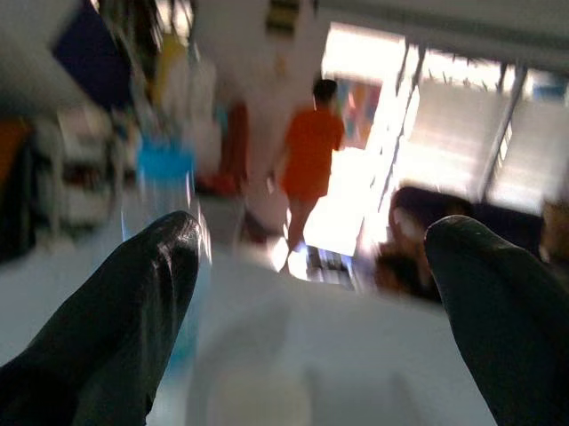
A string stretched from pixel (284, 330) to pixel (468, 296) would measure 33 cm.
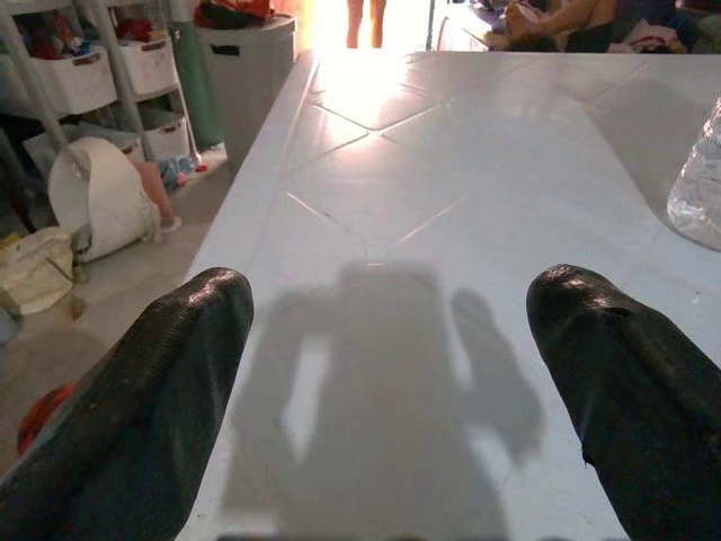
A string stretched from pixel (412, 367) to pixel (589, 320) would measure 11 cm.
